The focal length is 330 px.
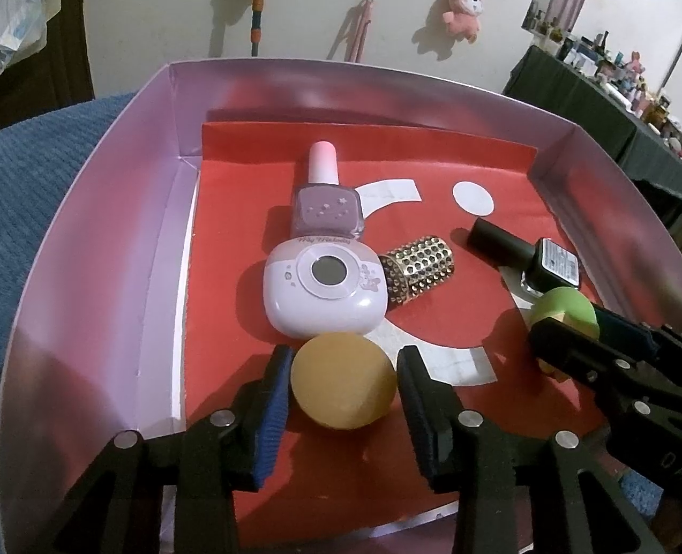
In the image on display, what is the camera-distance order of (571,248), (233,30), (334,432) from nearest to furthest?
(334,432) < (571,248) < (233,30)

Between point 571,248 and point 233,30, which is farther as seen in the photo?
point 233,30

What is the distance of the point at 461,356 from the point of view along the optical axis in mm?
144

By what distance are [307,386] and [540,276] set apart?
142 millimetres

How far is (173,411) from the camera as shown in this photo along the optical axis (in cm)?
10.7

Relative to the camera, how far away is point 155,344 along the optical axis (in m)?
0.12

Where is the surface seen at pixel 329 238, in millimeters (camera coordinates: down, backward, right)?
(-16, -140, -5)

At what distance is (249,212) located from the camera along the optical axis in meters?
0.17

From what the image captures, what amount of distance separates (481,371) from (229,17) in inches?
50.47

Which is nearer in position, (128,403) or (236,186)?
(128,403)

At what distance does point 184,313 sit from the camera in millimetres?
132

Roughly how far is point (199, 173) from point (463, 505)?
205 mm

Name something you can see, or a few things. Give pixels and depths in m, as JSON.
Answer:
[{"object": "orange ball", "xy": [342, 380], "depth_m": 0.107}, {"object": "lilac compact case", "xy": [323, 288], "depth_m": 0.125}, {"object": "studded gold cylinder", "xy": [419, 269], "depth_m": 0.142}, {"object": "shallow lilac box", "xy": [95, 261], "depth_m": 0.090}, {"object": "pink-capped polish bottle", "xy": [325, 196], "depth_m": 0.159}]

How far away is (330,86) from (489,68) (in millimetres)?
1426

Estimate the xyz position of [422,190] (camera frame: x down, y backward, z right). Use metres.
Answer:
(-0.057, -0.208, 0.053)

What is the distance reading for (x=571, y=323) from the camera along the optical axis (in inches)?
4.97

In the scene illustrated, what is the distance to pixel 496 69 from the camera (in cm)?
114.6

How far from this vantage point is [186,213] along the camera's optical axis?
164 mm
